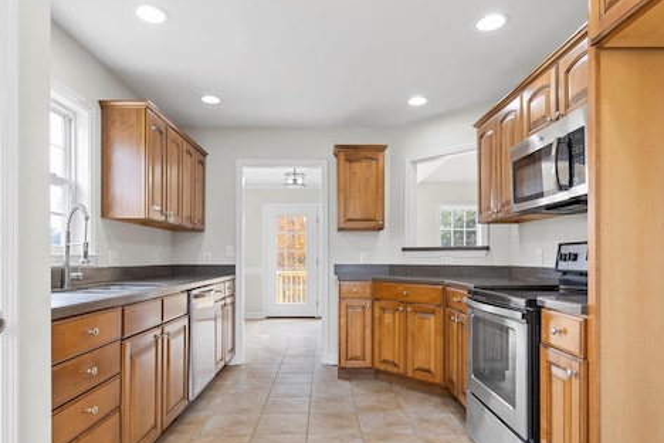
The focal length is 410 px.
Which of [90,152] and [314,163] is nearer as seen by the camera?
[90,152]

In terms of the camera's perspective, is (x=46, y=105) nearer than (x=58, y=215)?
Yes

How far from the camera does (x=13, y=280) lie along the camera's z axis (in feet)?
3.39

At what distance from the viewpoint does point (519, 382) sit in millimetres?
1903

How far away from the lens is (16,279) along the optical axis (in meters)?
1.04

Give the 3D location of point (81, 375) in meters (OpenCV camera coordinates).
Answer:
(-0.97, 0.60, 1.56)

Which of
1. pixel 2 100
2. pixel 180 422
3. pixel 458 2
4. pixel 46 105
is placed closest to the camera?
pixel 2 100

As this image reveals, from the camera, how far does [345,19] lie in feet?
7.90

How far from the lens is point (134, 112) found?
295 cm

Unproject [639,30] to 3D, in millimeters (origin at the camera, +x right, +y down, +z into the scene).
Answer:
(1004, -621, 1399)

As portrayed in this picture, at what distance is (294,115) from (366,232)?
1.38 metres

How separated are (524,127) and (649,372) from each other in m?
1.55

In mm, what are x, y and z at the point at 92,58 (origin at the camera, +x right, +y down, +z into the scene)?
(-1625, -1097, 2840)

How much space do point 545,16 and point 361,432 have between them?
2.70 metres

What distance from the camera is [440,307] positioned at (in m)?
3.19

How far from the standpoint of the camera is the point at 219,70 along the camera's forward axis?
305 centimetres

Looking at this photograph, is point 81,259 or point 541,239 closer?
point 81,259

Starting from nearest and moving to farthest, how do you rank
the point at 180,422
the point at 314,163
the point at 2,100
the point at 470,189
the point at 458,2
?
the point at 2,100, the point at 458,2, the point at 180,422, the point at 314,163, the point at 470,189

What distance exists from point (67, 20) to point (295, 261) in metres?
5.30

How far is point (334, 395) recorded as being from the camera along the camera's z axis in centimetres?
328

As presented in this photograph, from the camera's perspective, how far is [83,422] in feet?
5.16

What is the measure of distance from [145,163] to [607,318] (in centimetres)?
284

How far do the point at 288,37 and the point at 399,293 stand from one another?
2147mm
